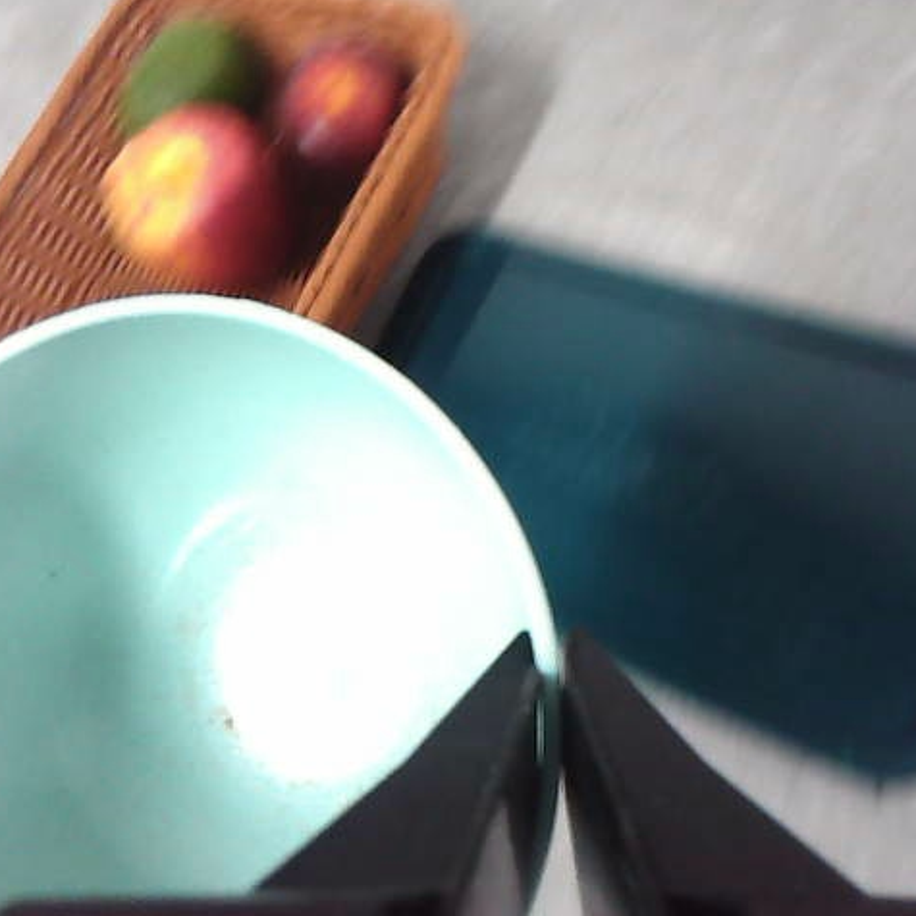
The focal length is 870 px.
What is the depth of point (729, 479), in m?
0.334
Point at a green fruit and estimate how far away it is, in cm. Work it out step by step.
Position in the image: (199, 62)
Edge pixels: (126, 82), (257, 57)
Size in the image = sqrt((257 - 126)**2 + (82 - 57)**2) = 133 px
Real size ~ 6.0 cm
Depth = focal length * real size / size in the image = 870 * 6.0 / 133 = 39.2 cm
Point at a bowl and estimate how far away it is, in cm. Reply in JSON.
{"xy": [220, 564], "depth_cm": 17.7}
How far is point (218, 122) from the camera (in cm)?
36.1
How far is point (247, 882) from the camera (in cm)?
16.1
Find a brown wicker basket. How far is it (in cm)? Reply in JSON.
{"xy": [33, 259], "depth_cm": 41.3}
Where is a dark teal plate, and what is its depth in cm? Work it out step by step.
Position in the image: (778, 506)
Edge pixels: (634, 662), (751, 299)
Size in the image = sqrt((751 - 634)**2 + (662 - 299)**2) = 381 px
Real size ~ 15.3 cm
Depth = focal length * real size / size in the image = 870 * 15.3 / 381 = 34.9 cm
